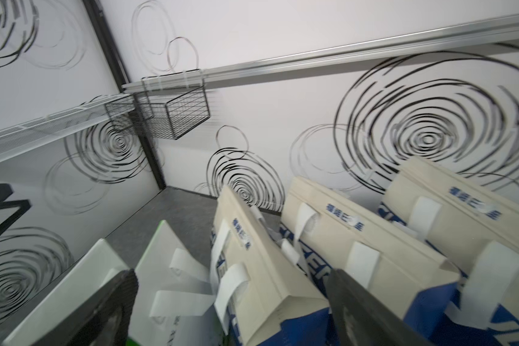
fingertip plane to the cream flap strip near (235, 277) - 4 in
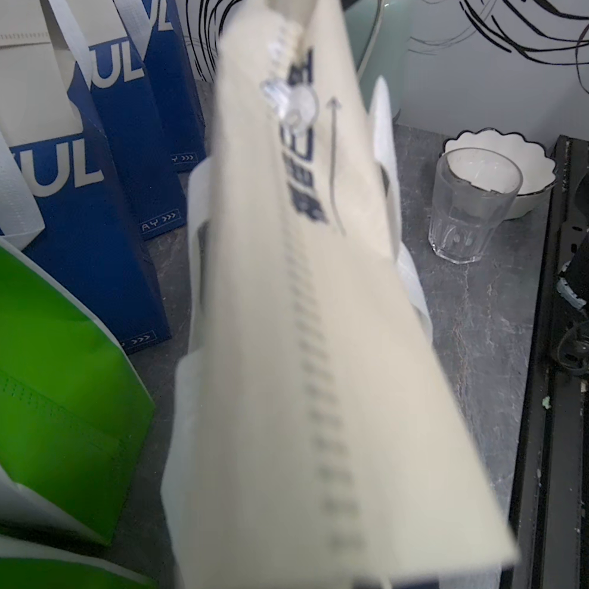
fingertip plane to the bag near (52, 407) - 4 in
